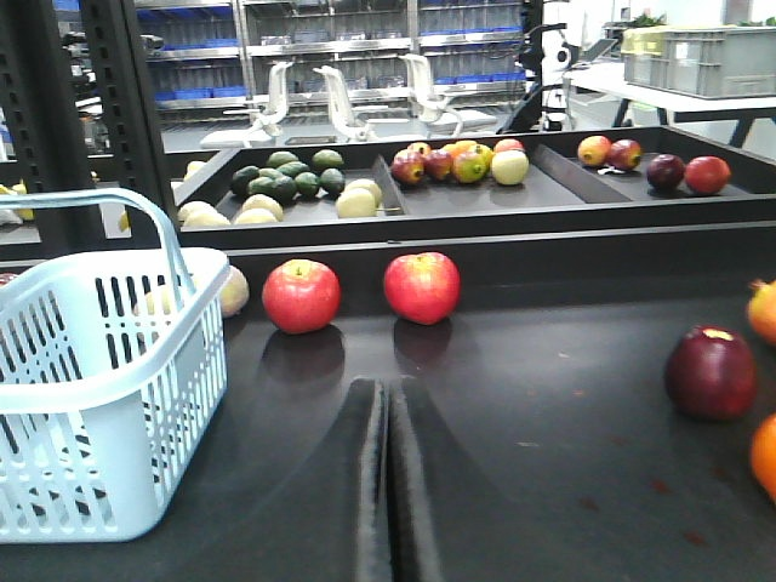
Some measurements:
As the frame is displayed, does the handle sit down or up from the orange at pixel column 764, row 441? Return JSON. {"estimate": "up"}
Is the orange at pixel column 764, row 441 on the right-hand or left-hand side of the handle in this picture? Return JSON. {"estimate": "right"}
Would a 210 mm advance along the gripper axis move the fingertips beyond the level of the orange at pixel column 764, row 441? Return JSON. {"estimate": false}
